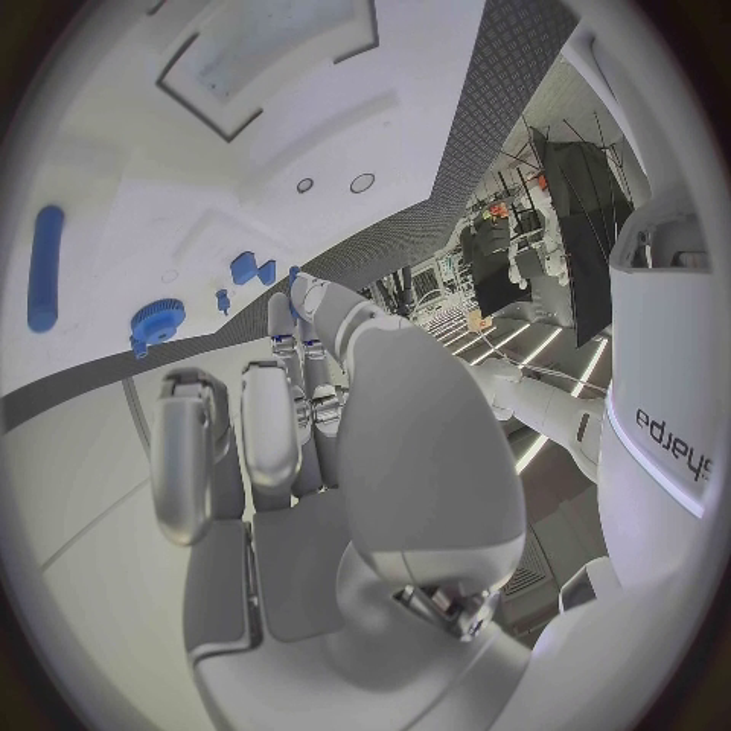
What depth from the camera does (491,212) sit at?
129.8 cm

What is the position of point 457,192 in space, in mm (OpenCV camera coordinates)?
(136, -192, 228)

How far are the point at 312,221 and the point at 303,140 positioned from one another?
0.084 metres

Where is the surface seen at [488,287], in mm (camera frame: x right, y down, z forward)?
(1776, -864, 2435)

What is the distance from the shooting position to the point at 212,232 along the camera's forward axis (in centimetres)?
11.0

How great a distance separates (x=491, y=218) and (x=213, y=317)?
1.918 m

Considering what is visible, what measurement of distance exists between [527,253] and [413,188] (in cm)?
243.3

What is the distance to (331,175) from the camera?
0.400ft

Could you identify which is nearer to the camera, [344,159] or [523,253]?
[344,159]

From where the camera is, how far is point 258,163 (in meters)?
0.084

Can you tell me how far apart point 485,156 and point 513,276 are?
3.004 meters

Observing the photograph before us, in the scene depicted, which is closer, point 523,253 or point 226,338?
point 226,338

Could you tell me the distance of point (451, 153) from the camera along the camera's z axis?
14.4 cm

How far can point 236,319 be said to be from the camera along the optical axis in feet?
1.033

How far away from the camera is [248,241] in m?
0.144

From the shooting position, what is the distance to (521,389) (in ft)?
1.193

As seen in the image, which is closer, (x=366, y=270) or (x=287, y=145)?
(x=287, y=145)

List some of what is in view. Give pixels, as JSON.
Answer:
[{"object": "long blue cylinder", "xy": [46, 270]}, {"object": "gear", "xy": [157, 325]}, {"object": "small blue peg", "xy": [294, 274]}, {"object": "board", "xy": [122, 153]}]
